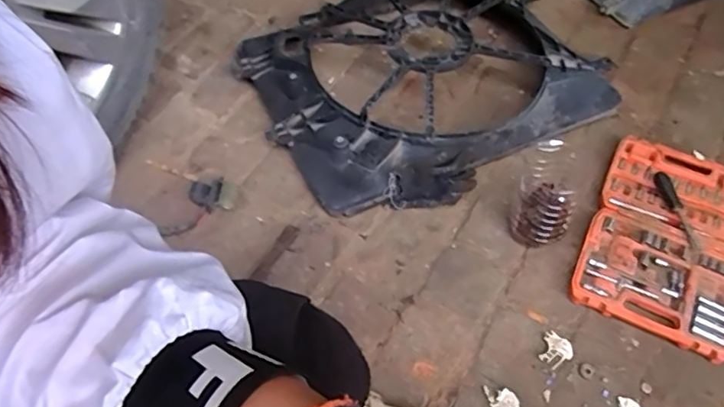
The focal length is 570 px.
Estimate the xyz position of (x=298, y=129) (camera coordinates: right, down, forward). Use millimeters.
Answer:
(-115, -134, 1057)

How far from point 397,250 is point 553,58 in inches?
20.90

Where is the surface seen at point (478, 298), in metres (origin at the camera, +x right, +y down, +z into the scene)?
(0.183, 0.149, 0.874)

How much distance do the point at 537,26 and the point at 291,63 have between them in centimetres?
52.6

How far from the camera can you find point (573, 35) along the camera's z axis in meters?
1.288

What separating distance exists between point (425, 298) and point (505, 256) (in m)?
0.154

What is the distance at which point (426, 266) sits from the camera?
91.8cm

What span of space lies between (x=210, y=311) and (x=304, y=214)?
0.707 meters

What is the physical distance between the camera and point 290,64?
1127 mm

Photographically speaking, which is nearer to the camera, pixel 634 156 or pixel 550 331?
pixel 550 331

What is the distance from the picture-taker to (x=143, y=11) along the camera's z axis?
0.979 metres

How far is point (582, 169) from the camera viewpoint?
1.022 m

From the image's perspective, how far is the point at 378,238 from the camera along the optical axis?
95.4 cm

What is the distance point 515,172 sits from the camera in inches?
41.10

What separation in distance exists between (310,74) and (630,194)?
0.624 metres

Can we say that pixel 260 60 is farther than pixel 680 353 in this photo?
Yes

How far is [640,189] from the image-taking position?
3.216 ft

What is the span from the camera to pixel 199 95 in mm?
1180

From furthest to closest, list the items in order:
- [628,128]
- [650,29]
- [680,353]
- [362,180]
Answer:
[650,29] → [628,128] → [362,180] → [680,353]

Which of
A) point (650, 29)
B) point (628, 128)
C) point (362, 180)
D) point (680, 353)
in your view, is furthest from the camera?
point (650, 29)

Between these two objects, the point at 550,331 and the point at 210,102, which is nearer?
the point at 550,331

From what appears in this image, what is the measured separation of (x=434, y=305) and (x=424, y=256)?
0.088 m

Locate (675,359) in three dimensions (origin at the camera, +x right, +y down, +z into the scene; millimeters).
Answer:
(466, 232, 811)
